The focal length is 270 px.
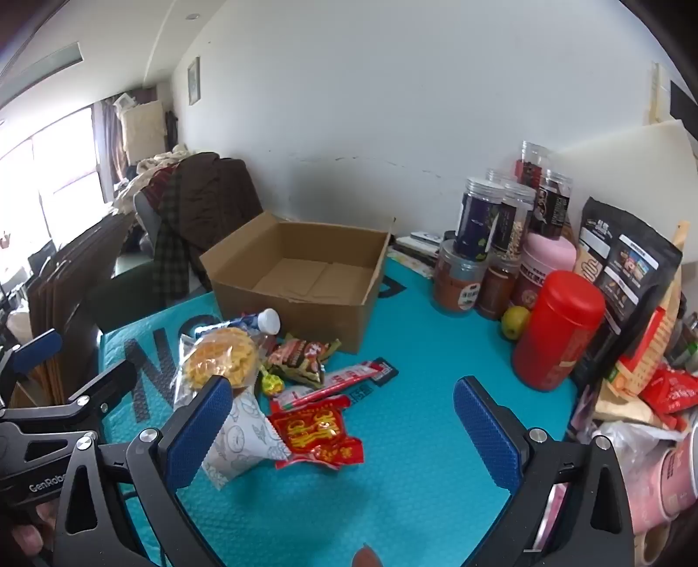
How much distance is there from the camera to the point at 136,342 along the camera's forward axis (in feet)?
1.164

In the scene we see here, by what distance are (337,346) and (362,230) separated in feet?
0.805

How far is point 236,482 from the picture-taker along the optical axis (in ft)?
0.715

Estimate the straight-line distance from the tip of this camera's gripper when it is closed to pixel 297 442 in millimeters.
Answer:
161

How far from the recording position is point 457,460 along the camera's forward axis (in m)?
0.238

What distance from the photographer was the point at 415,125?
1.716 feet

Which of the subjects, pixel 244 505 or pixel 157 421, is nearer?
pixel 244 505

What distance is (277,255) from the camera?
0.565 m

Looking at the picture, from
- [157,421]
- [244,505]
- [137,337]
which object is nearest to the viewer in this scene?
[244,505]

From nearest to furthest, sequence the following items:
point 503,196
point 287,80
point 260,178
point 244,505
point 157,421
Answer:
1. point 244,505
2. point 157,421
3. point 503,196
4. point 287,80
5. point 260,178

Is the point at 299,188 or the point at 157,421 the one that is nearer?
the point at 157,421

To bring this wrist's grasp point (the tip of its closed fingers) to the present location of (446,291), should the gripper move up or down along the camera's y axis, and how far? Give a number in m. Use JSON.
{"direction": "up", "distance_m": 0.048}

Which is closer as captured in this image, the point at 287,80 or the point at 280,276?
the point at 280,276

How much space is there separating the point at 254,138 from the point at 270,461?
1256 millimetres

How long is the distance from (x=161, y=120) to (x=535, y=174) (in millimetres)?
3188

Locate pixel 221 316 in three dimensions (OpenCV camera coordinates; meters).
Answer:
(-0.213, 0.032, 0.433)

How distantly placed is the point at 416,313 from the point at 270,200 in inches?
38.09

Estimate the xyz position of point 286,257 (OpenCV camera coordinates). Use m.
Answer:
(-0.128, -0.089, 0.586)

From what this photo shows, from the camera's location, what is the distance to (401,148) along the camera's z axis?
0.582 m

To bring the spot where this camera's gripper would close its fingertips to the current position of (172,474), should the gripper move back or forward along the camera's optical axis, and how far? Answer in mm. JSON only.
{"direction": "back", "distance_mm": 77}

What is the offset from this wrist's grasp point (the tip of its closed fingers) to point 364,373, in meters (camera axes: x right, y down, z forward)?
(0.023, 0.052, 0.178)

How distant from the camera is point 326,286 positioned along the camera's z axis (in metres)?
0.498

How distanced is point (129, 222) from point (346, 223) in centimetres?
105.3

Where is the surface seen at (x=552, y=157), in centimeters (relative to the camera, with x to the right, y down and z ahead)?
(37.6, -25.3, 32.3)

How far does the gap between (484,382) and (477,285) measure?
158 mm

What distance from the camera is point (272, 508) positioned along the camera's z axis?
0.199 meters

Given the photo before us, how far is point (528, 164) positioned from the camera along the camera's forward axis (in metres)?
0.352
